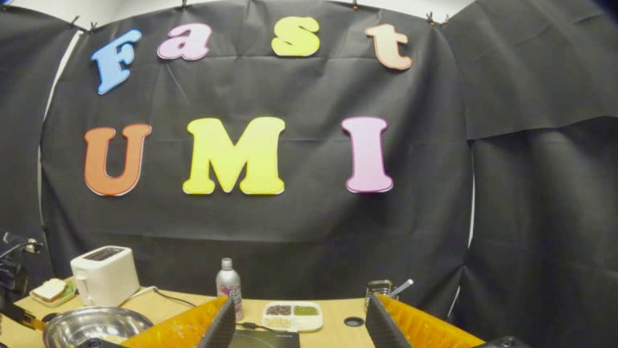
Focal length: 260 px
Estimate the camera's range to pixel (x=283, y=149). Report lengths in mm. Approximately 918 millimeters.
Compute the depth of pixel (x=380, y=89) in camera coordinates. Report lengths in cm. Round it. Close to 97 centimeters.
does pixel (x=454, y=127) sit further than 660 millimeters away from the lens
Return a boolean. true
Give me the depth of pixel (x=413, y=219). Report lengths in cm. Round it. Depth: 88 centimeters.
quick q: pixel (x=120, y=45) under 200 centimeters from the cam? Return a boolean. true
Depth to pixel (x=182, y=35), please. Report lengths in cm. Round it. Its depth is about 89 centimeters.
